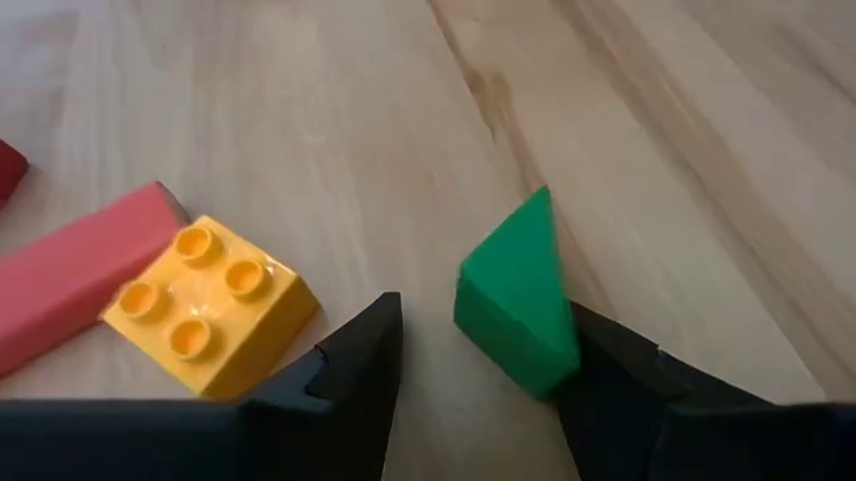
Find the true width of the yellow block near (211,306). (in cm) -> Approximately 4 centimetres.
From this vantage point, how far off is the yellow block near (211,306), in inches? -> Depth: 4 inches.
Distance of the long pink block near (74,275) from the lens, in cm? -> The long pink block near (74,275) sits about 10 centimetres away.
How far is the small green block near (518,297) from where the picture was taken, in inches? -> Roughly 3 inches.
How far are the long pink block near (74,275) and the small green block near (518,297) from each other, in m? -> Close to 0.11 metres.
